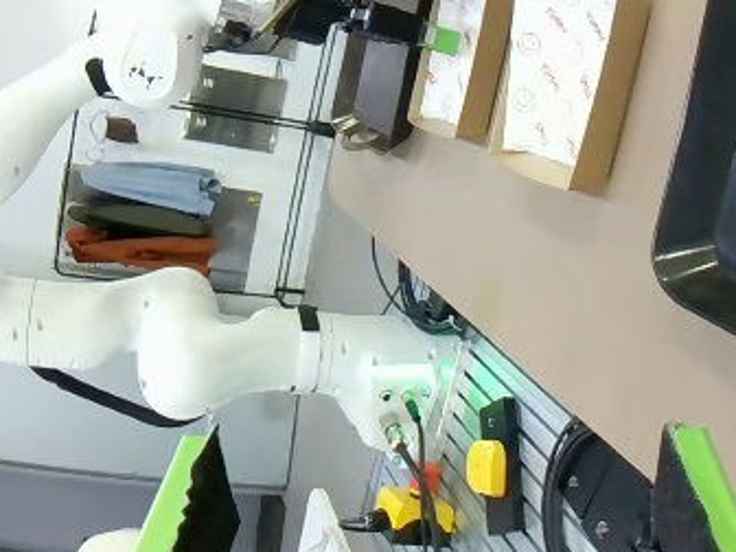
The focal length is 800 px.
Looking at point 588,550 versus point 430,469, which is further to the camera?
point 430,469

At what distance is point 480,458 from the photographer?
0.851 metres

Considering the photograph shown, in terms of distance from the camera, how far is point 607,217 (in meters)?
0.488

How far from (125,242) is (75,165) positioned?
1.622ft

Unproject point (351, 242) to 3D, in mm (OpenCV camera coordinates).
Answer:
(-78, -157, 3712)

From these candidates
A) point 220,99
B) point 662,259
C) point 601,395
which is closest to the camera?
point 662,259

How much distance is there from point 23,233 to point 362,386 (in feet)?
11.596

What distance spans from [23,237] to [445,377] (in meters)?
3.605

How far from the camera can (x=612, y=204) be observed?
486 millimetres

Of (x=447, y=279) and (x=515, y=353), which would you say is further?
(x=447, y=279)

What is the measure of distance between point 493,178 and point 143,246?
3655 millimetres

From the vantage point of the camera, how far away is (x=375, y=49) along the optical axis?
0.965 meters

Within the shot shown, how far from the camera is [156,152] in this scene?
4142 mm

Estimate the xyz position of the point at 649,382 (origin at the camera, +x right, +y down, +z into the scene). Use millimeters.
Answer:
(159, 62, 430)

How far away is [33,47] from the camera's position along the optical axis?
382.9 cm

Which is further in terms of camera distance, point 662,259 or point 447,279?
point 447,279

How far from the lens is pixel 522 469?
824 mm

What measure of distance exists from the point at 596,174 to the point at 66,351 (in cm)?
68.6

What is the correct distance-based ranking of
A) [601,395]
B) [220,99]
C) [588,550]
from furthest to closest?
1. [220,99]
2. [588,550]
3. [601,395]

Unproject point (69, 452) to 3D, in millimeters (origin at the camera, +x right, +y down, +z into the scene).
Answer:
(-1739, 1031, 4334)

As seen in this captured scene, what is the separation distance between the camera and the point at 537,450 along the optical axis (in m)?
0.800

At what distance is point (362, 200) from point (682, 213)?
63.8 centimetres

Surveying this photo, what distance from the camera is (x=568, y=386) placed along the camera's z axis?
20.13 inches
